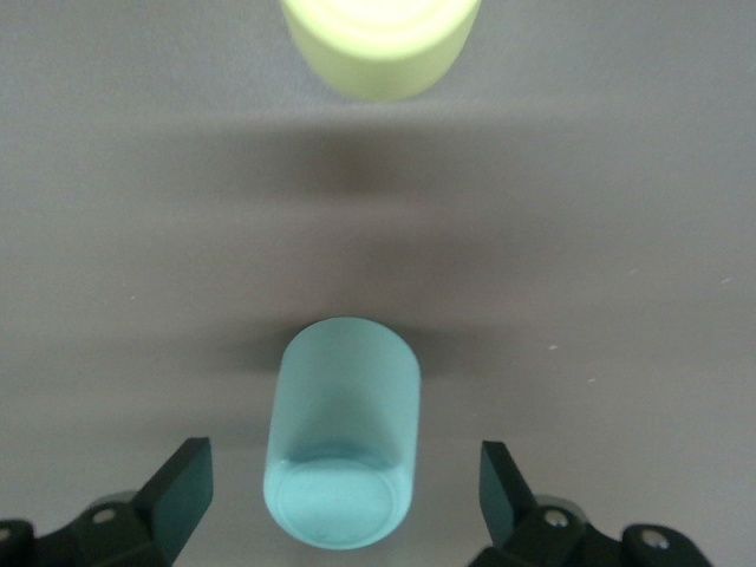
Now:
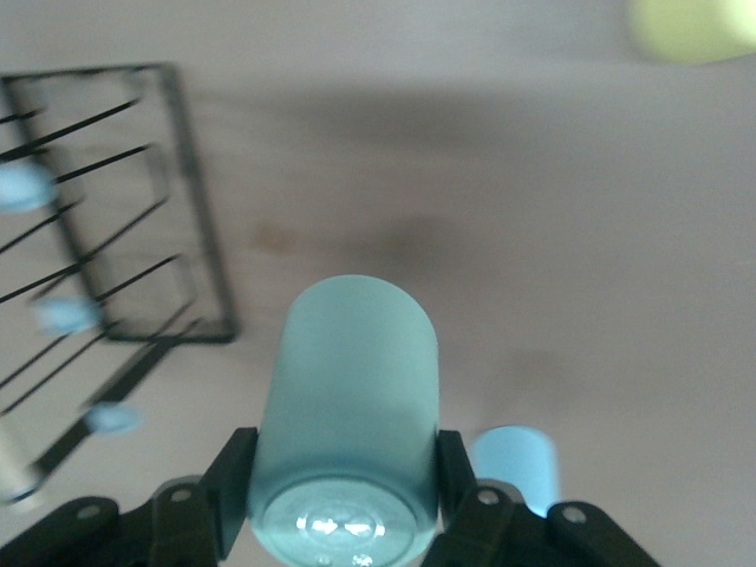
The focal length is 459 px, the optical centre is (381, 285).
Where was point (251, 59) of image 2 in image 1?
out of view
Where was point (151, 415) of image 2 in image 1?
out of view
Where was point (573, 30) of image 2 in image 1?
[221, 74]
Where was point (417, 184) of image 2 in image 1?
[82, 305]
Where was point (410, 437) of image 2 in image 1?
moved
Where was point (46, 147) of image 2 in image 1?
out of view
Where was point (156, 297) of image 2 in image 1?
out of view
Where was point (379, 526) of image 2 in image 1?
moved
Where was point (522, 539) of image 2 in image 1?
on the gripper
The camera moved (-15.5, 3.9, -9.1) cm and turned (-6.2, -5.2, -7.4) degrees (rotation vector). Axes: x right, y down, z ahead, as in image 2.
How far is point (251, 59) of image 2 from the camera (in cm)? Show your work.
Same point in image 1: out of view, so can't triangulate
Depth by eye ~ 30.7 cm
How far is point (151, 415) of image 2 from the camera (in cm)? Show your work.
Same point in image 1: out of view, so can't triangulate
Depth by eye ~ 47.8 cm
